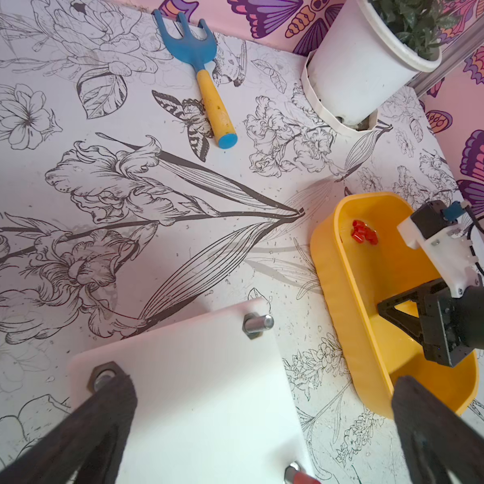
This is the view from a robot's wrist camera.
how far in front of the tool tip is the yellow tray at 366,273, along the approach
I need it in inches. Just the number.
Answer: 10
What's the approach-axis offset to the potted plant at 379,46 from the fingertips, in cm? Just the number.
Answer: 35
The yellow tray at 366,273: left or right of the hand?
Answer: right
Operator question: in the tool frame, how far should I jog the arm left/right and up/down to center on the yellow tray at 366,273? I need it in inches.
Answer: 6 to the right / 5 down
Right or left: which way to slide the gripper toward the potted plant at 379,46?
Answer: right
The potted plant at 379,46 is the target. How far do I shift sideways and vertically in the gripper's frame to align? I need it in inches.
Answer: 6 to the right / 5 up
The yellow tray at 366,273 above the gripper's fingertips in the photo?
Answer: yes
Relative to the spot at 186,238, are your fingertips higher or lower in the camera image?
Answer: lower
